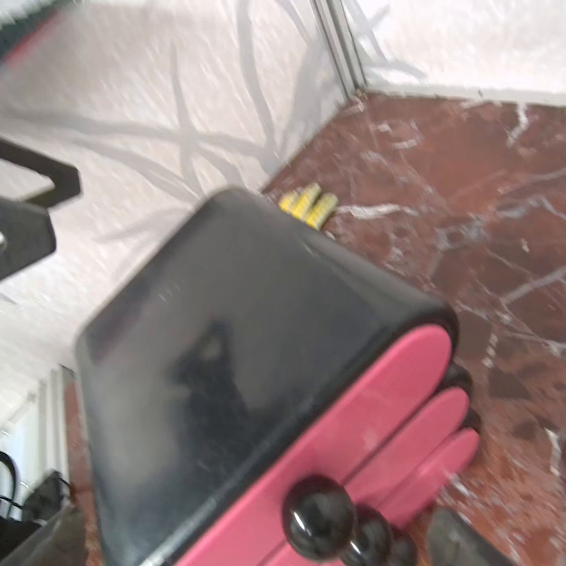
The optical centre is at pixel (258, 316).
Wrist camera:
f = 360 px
x, y, z in cm of the black knob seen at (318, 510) relative to the camera (x forward, y right, z up)? 13.6, 2.5, -6.8
